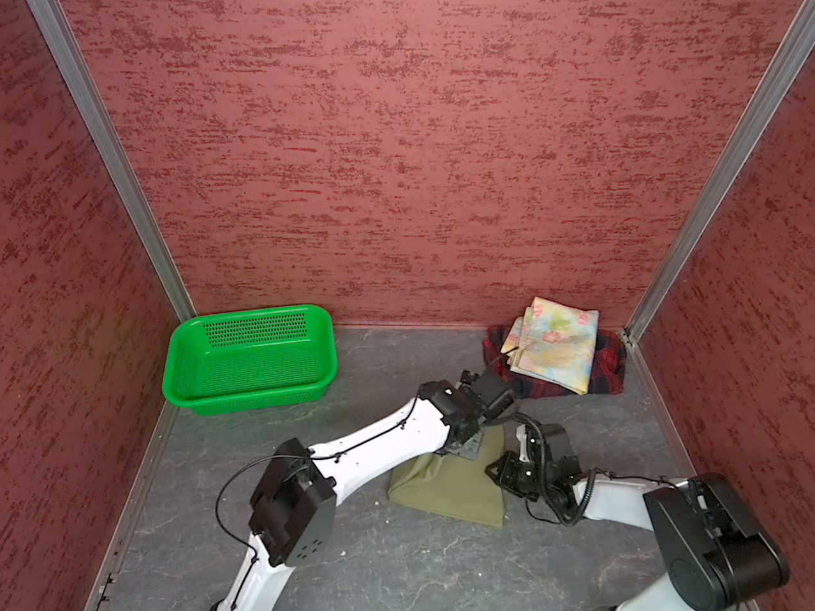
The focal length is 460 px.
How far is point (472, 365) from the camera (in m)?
1.171
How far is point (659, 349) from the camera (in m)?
1.186
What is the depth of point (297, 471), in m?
0.545
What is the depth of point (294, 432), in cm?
103.8
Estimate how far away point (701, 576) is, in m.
0.469
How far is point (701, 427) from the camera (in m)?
1.020
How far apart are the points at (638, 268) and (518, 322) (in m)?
0.313
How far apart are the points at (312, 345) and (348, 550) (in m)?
0.526
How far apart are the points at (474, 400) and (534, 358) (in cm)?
43.9
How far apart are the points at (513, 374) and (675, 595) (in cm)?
61.3
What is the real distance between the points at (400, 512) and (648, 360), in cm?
81.2
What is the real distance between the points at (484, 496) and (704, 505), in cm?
41.8
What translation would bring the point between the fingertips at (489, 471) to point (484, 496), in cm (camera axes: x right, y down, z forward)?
-2.4, 3.5, -6.9
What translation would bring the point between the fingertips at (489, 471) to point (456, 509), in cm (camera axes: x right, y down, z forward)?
-7.9, 6.1, -6.9
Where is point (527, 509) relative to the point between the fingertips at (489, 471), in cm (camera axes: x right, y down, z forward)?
4.3, 4.4, -12.5
